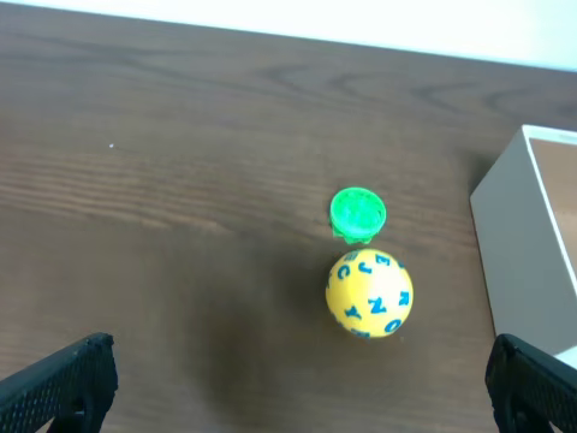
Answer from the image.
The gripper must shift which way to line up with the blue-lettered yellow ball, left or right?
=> The answer is right.
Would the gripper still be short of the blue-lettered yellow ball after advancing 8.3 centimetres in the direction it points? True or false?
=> true
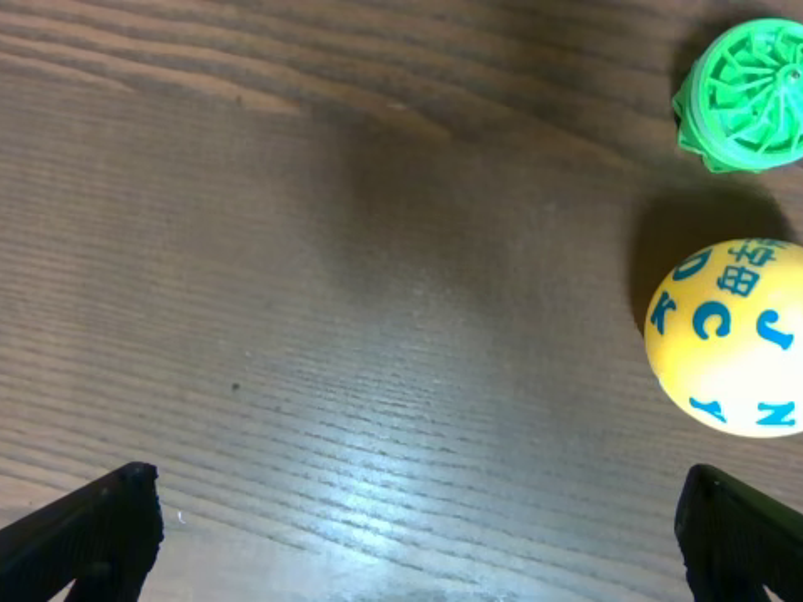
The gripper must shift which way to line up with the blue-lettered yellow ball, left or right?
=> The answer is right.
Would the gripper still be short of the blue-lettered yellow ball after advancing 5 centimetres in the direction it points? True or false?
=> true
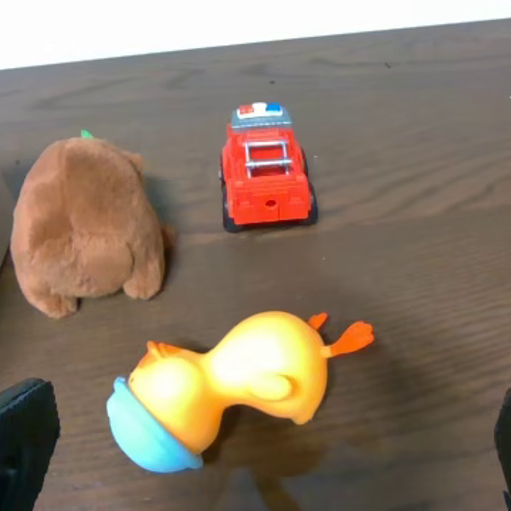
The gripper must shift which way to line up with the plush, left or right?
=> The answer is left.
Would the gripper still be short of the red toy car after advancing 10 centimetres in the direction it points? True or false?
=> true
